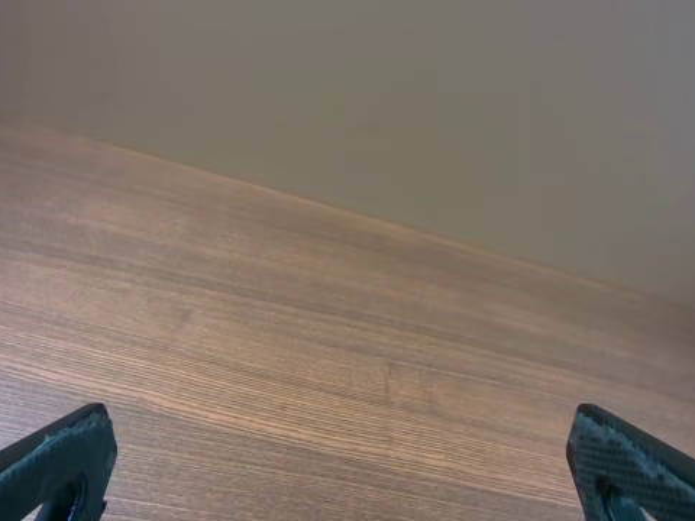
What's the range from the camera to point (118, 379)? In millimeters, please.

297 mm.

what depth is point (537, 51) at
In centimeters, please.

52.4 cm.

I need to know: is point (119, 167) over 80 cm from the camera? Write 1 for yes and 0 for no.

0

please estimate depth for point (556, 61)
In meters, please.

0.528 m.

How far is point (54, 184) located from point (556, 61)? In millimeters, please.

556 mm.

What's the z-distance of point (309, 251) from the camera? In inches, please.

19.9 in.

